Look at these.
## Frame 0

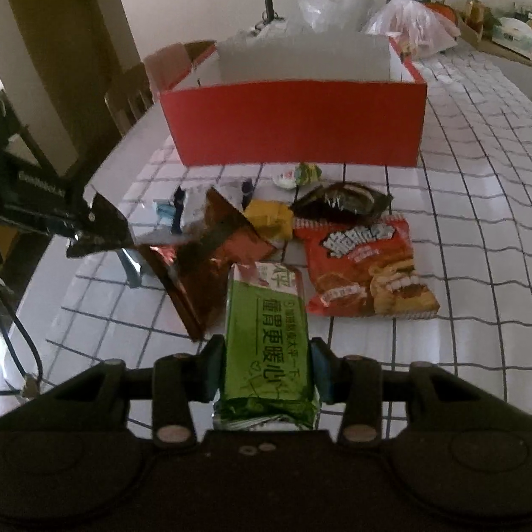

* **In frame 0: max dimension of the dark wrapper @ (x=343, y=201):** 76 mm
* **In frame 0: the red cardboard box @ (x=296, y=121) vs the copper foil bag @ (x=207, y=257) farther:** the red cardboard box
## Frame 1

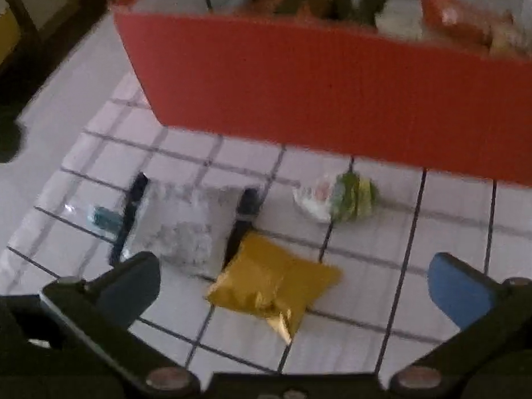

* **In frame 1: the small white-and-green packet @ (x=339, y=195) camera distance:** 242 mm
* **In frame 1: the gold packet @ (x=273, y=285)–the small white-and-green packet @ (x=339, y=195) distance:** 66 mm
